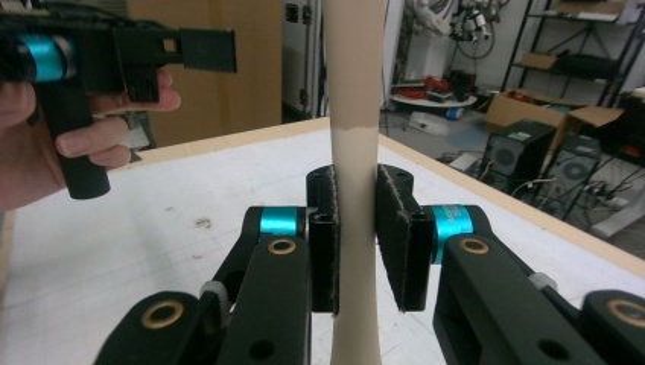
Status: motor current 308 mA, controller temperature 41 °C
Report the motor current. 308 mA
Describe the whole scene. Two black gripper fingers with teal parts are closed around a tall beige pole above a white table with a wooden edge. On the left, a hand holds a black device with a grip. Behind the table are cardboard boxes, black electronic equipment, metal shelves and part of a robotic machine.
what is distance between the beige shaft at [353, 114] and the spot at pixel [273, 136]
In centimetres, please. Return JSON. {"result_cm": 58.0}
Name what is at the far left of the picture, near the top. It is a person's hand holding a black device with a teal part.
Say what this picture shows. A black gripper with teal parts holds a beige pole upright over a white tabletop in a cluttered workshop.
